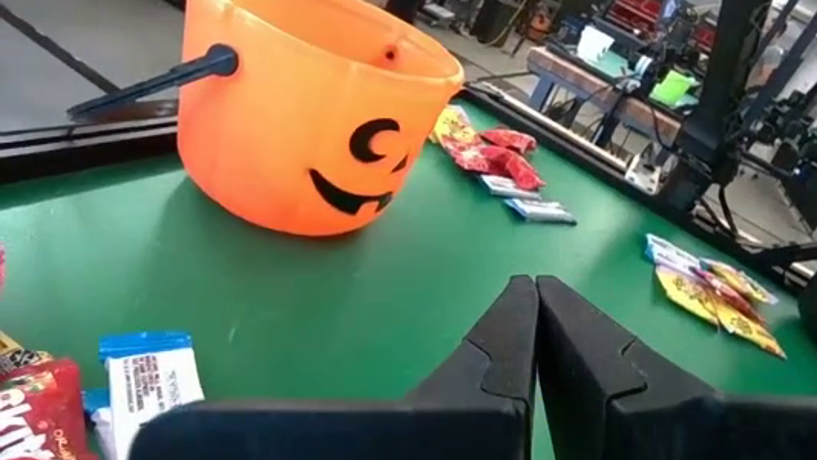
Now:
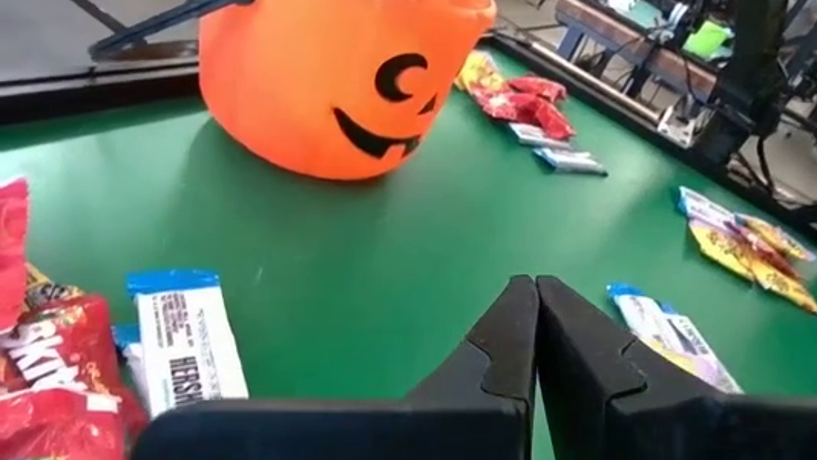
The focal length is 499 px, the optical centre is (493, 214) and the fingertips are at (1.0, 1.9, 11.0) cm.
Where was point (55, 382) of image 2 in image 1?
[22, 451]
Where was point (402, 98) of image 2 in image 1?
[375, 159]
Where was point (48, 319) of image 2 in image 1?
[17, 386]
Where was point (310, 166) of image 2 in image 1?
[285, 223]
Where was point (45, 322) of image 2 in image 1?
[14, 390]
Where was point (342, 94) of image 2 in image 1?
[318, 156]
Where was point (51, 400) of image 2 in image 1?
out of view
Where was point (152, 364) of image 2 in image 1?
[121, 428]
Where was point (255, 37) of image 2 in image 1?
[234, 105]
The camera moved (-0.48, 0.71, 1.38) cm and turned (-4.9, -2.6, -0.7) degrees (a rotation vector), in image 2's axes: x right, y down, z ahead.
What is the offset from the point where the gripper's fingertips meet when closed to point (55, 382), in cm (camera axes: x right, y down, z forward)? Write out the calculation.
Same point in image 1: (22, 451)
Lens distortion: small, but the shift is too small to rely on once the turn is undone
Depth by eye ≈ 16.1 cm
Right of the camera ≈ -14.3 cm
Down from the camera ≈ 5.5 cm
From the fingertips = (right, down, depth) - fingertips = (-14.3, 5.5, 16.1) - (1.0, 1.9, 11.0) = (-15.3, 3.6, 5.1) cm
Between the fingers? no
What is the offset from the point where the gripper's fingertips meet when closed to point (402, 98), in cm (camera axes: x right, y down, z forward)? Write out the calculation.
Same point in image 1: (375, 159)
Lens distortion: small
Without the rotation = (375, 159) rotated by (4.9, 2.6, 0.7) degrees = (398, 115)
Parallax in y = 115 - 98 = 17 px
Pixels from centre = 115 - 214 = -99 px
Depth = (focal length · move down - pixels from centre · move ahead) / parallax = (499 · 0.71 - (-99) · 1.38) / 17 = (354.29 - (-136.62)) / 17 = 490.91 / 17 = 28.9 cm
Right of the camera = (x - centre x) · depth / focal length = (402 - 493) · 28.9 / 499 = -5.3 cm
Down from the camera = (y - centre y) · depth / focal length = (98 - 214) · 28.9 / 499 = -6.7 cm
From the fingertips = (right, down, depth) - fingertips = (-5.3, -6.7, 28.9) - (1.0, 1.9, 11.0) = (-6.3, -8.6, 17.9) cm
Between the fingers? no
